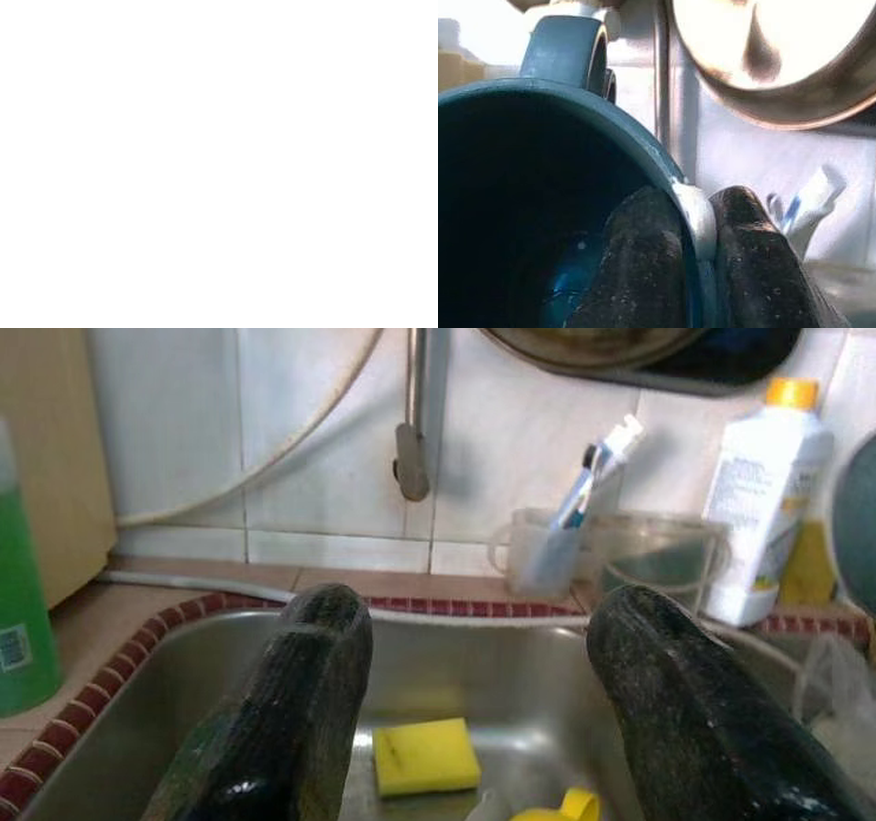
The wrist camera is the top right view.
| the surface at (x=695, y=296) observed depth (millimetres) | 77 |
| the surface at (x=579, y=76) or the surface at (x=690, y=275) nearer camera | surface at (x=690, y=275) |
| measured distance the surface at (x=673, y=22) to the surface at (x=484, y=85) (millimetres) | 432 |
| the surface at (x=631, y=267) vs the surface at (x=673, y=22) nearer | surface at (x=631, y=267) |
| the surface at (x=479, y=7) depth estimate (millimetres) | 677 |
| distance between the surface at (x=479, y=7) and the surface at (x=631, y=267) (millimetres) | 701 |
